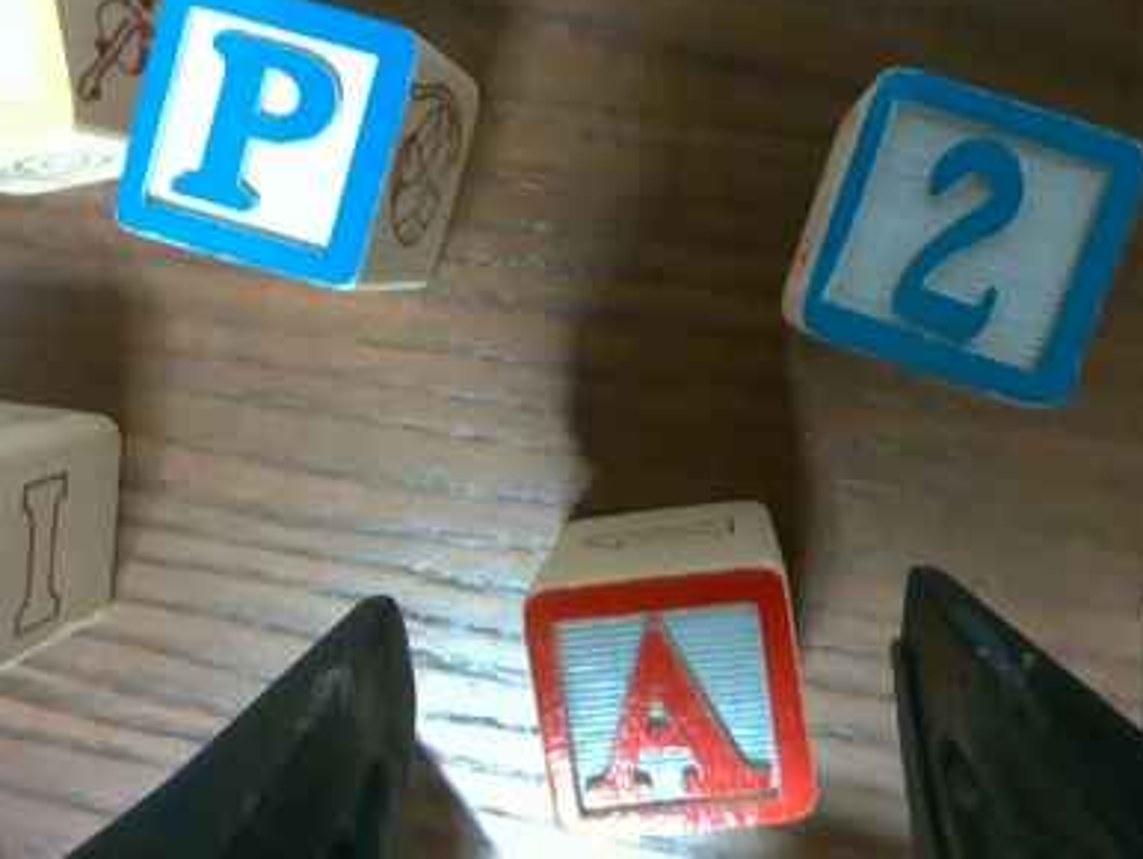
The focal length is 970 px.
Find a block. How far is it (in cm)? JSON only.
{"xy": [978, 191], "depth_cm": 10.0}
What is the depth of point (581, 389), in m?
0.14
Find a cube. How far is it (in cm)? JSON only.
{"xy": [661, 635], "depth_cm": 10.5}
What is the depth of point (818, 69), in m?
0.13
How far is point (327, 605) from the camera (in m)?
0.14
